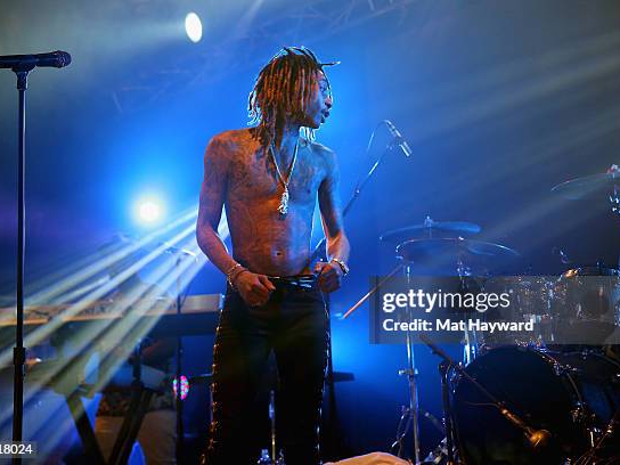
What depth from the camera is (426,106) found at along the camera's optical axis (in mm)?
7132

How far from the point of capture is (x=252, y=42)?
743 cm

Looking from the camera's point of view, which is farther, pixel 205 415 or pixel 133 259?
pixel 205 415

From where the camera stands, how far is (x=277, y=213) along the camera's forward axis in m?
2.41

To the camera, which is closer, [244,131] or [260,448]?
[244,131]

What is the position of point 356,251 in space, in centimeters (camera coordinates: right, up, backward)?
(51, -21, -705)

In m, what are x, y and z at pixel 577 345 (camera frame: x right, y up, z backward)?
(2.03, -0.86, -4.84)

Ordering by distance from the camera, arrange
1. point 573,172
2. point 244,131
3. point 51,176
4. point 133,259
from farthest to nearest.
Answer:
point 51,176 → point 573,172 → point 133,259 → point 244,131

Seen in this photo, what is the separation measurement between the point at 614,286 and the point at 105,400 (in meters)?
4.17

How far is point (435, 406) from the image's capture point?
6.58 m

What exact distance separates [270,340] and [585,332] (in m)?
3.41

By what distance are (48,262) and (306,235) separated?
6.47 meters

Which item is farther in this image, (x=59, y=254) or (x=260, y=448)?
(x=59, y=254)

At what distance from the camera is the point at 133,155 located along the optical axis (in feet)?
26.5

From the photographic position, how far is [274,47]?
7.48m

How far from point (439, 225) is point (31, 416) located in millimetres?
4138

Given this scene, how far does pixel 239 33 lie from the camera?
733 cm

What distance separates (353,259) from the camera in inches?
276

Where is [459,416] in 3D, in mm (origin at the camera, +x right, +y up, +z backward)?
(1158, -1423, -4928)

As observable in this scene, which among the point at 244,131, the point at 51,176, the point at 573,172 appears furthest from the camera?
the point at 51,176

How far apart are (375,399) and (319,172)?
4.65 metres

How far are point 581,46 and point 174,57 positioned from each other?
4.52 metres

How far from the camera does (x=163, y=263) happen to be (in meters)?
6.14
